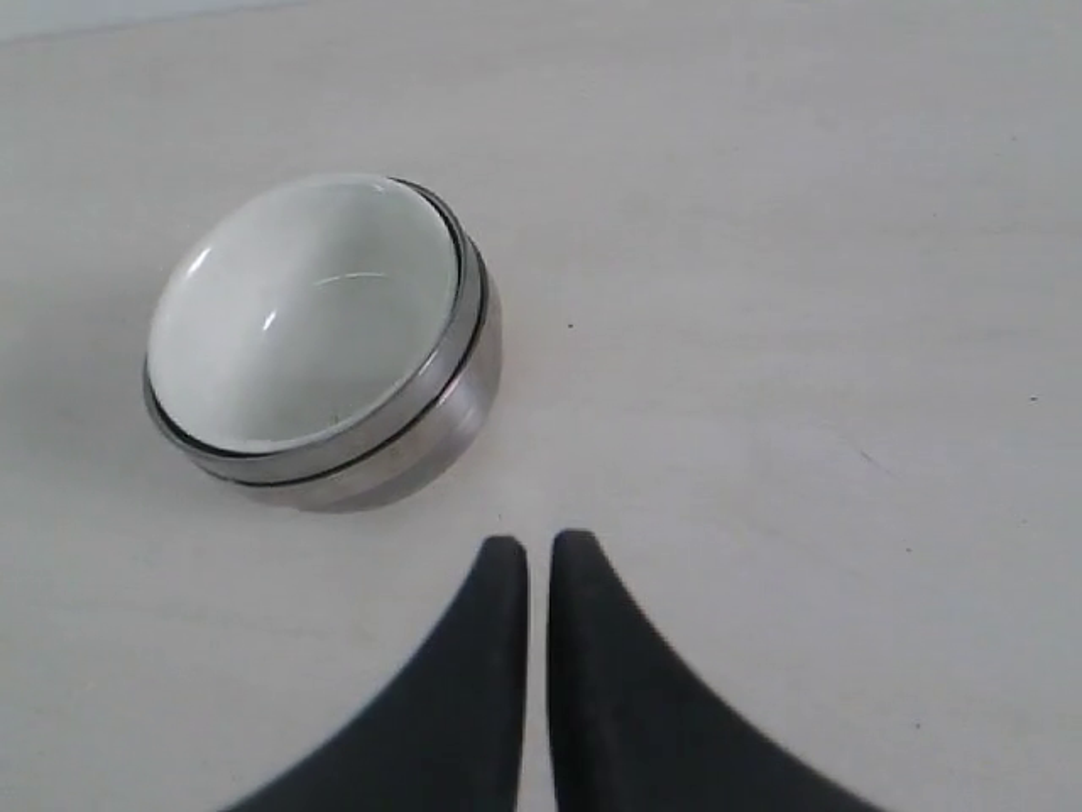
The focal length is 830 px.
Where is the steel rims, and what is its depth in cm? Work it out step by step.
Location: (443, 425)
Edge pixels: (147, 343), (501, 343)
Apparent size = 501 - 147 = 354 px
True size ≈ 14.0 cm
Depth = focal length * true size / apparent size = 830 * 14.0 / 354 = 32.8 cm
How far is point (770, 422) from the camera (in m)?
0.329
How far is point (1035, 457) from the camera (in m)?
0.289
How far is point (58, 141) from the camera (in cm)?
66.3
